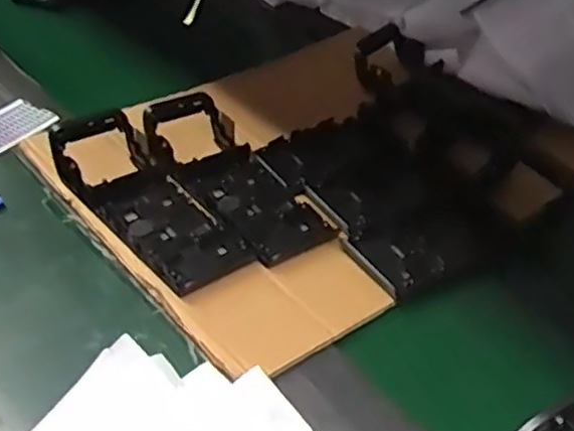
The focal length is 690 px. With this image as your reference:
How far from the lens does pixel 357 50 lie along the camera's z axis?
82.0 cm

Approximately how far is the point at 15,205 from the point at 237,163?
20.8 cm

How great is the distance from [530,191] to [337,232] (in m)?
0.204

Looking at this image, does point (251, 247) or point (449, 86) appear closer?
point (251, 247)

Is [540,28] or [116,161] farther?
[540,28]

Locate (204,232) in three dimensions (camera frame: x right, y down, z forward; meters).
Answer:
(-0.071, 0.014, 0.595)

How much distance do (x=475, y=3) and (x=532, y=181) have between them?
0.989 feet

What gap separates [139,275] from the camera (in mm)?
557

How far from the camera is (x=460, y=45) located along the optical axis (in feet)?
2.716

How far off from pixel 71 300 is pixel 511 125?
1.602 feet

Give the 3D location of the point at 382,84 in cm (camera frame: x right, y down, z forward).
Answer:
(11.0, -15.1, 79.6)

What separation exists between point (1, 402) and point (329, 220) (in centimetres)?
30.2

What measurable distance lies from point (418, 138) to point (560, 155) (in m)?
0.149

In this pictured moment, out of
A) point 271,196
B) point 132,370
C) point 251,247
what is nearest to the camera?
point 132,370

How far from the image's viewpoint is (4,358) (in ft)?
1.651

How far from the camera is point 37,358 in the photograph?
50.5 centimetres

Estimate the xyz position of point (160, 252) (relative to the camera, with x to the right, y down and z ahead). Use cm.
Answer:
(-10.5, 3.1, 57.3)

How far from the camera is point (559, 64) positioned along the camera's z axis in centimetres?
73.9

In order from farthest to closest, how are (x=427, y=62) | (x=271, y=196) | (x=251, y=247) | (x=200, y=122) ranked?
(x=427, y=62)
(x=200, y=122)
(x=271, y=196)
(x=251, y=247)

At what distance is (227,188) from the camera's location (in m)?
0.654

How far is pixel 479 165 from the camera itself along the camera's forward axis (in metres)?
0.677

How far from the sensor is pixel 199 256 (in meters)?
0.574

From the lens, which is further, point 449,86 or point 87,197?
point 449,86
